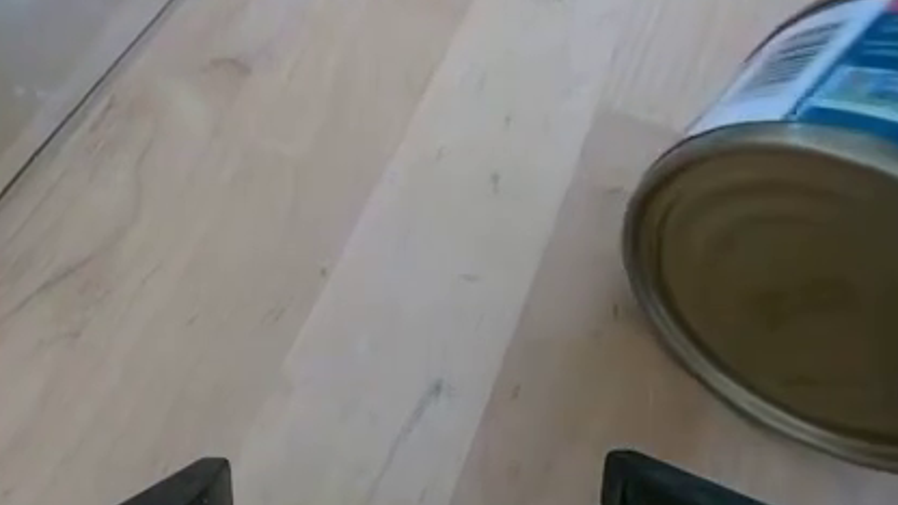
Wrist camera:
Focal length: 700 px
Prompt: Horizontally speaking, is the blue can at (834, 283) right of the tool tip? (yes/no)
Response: Yes

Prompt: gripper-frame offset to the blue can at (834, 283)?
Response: Right 7.6 cm / up 2.5 cm / forward 2.6 cm

